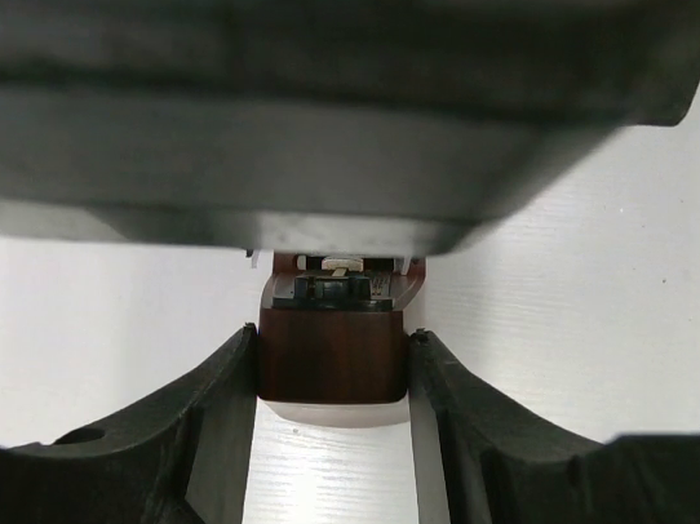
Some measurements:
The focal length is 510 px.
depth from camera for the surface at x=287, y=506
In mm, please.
314 mm.
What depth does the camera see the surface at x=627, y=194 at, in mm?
328 mm.
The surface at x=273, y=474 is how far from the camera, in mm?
317 mm.
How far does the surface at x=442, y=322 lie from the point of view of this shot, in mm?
323 mm.
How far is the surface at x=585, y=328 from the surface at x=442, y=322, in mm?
93 mm.
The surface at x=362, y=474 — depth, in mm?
315 mm.
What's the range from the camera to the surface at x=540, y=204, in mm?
328 mm.
